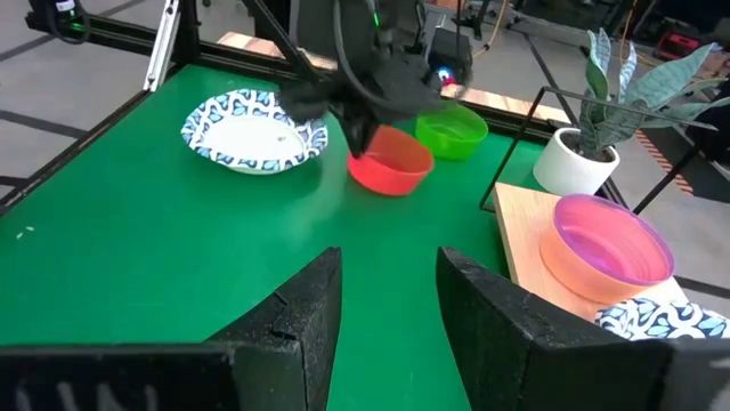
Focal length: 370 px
Q1. How far does the surface at <361, 243> lie from the point of view of this shot? [inches] Format: JSON
A1. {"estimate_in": 17.0}

Q2. Roughly how far is the surface at <123, 62> from the surface at <361, 243> in the actual scene? [inches] Format: JSON
A2. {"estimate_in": 106.6}

Q3. Where along the depth axis is the surface at <123, 62>, counting from the camera? [inches] Format: JSON
A3. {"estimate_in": 94.9}

Q4. Judge whether the surface at <164, 81> lies more than 40 inches away from the camera. Format: JSON
A4. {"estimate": false}

Q5. What's the range from the camera to the surface at <244, 70>? [inches] Format: JSON
A5. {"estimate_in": 26.3}

Q6. Looking at this photo, what's the depth of the surface at <719, 274>? [inches] Format: JSON
A6. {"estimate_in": 69.2}

Q7. am i right that the surface at <35, 22> is further from camera than the surface at <461, 161>
Format: JSON
A7. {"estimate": true}

Q8. What distance is there between the surface at <244, 70> and the surface at <35, 22>? [inches] Format: JSON
A8. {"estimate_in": 16.1}

